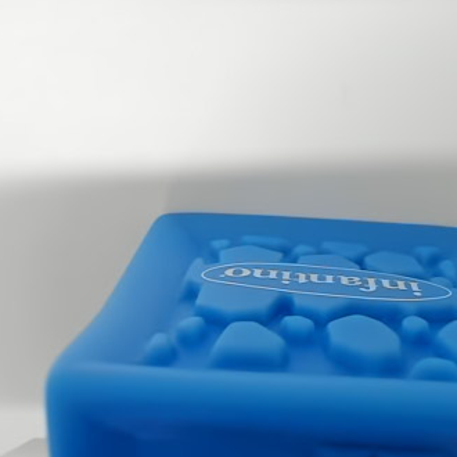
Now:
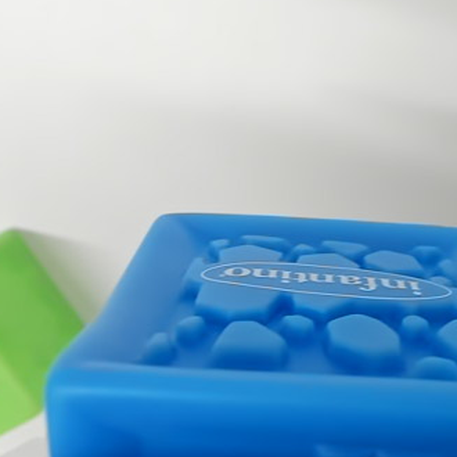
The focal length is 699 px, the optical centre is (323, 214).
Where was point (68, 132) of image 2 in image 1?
out of view
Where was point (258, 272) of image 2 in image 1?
moved
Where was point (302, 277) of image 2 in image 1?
moved
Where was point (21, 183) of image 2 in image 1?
out of view
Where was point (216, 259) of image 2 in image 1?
moved
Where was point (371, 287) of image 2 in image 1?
moved
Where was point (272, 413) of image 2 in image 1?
moved
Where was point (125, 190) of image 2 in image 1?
out of view
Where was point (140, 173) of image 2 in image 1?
out of view
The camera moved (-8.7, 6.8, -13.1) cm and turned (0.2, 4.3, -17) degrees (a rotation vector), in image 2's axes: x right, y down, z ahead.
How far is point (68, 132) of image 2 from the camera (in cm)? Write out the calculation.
In image 1: out of view, so can't triangulate
Depth by eye: about 25.6 cm
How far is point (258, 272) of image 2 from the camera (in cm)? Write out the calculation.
In image 1: it moved, so can't triangulate
Depth by eye: about 9.2 cm
